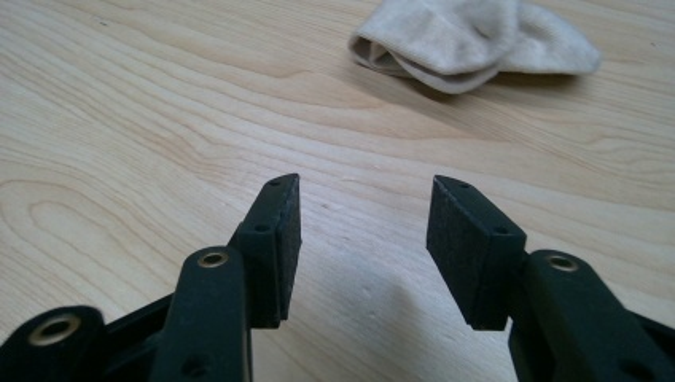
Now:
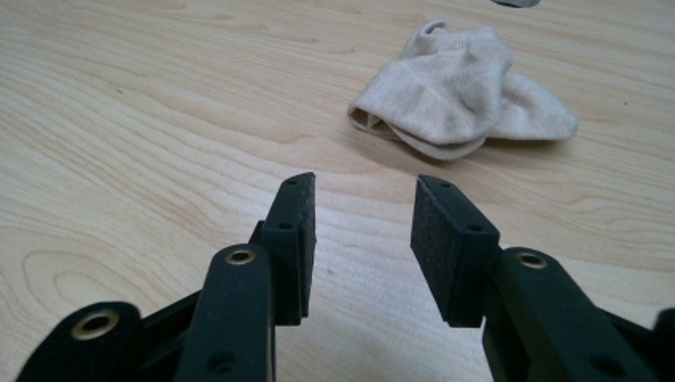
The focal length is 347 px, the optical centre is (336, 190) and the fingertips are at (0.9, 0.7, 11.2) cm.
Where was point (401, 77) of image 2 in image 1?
[408, 4]
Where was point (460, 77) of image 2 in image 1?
[474, 2]
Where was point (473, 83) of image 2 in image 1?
[488, 5]
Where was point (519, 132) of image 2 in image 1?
[536, 65]
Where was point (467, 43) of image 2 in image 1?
out of view
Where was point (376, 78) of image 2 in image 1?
[381, 6]
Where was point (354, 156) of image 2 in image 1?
[354, 92]
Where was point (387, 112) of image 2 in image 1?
[392, 39]
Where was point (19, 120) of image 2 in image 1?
out of view
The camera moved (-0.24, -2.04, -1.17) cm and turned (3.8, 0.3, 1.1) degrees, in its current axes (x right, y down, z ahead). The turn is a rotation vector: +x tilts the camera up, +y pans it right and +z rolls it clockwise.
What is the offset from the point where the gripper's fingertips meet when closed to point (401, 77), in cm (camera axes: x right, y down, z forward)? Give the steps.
In image 1: (408, 4)
Lens distortion: small
With the camera's turn undone = (408, 4) rotated by (-3.8, -0.3, -1.1) degrees = (401, 32)
Shift in y = 32 - 77 = -45 px
Pixels from centre = 32 - 190 = -158 px
Depth = (focal length · move down - pixels from centre · move ahead) / shift = (347 · (-2.04) - (-158) · (-1.17)) / (-45) = (-707.88 - 184.86) / (-45) = -892.74 / (-45) = 19.8 cm
Right of the camera = (x - centre x) · depth / focal length = (401 - 336) · 19.8 / 347 = 3.7 cm
Down from the camera = (y - centre y) · depth / focal length = (77 - 190) · 19.8 / 347 = -6.4 cm
Offset = (right, down, depth) - fingertips = (3.7, -6.4, 19.8) - (0.9, 0.7, 11.2) = (2.8, -7.1, 8.6) cm
Would closing now pinch that exact spot? no
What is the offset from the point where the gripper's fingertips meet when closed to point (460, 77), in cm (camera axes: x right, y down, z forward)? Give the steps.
In image 1: (474, 2)
Lens distortion: small
With the camera's turn undone = (474, 2) rotated by (-3.8, -0.3, -1.1) degrees = (464, 29)
Shift in y = 29 - 77 = -48 px
Pixels from centre = 29 - 190 = -161 px
Depth = (focal length · move down - pixels from centre · move ahead) / shift = (347 · (-2.04) - (-161) · (-1.17)) / (-48) = (-707.88 - 188.37) / (-48) = -896.25 / (-48) = 18.7 cm
Right of the camera = (x - centre x) · depth / focal length = (460 - 336) · 18.7 / 347 = 6.7 cm
Down from the camera = (y - centre y) · depth / focal length = (77 - 190) · 18.7 / 347 = -6.1 cm
Offset = (right, down, depth) - fingertips = (6.7, -6.1, 18.7) - (0.9, 0.7, 11.2) = (5.8, -6.8, 7.5) cm
Would closing now pinch that exact spot? no
